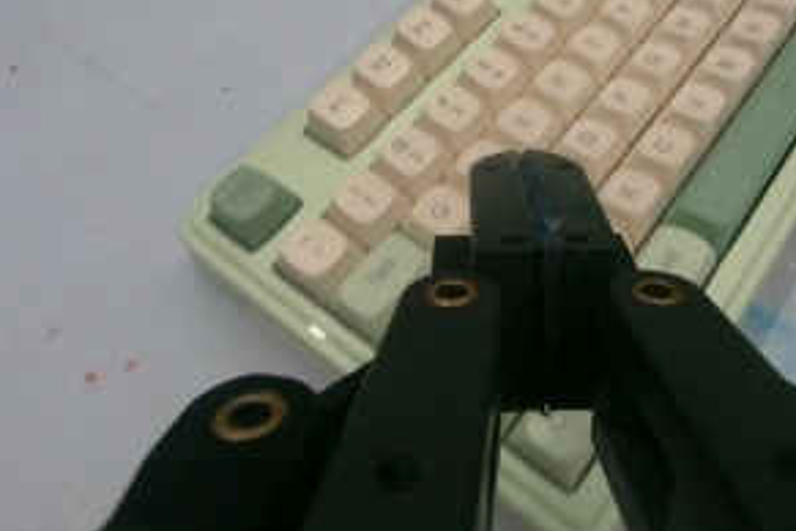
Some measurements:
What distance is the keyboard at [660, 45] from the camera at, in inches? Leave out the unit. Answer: 7.2
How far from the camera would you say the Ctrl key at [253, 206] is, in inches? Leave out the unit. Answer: 6.2
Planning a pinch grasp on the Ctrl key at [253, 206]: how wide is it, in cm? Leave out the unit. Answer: 2.0
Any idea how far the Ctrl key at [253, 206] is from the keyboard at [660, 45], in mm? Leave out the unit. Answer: 129
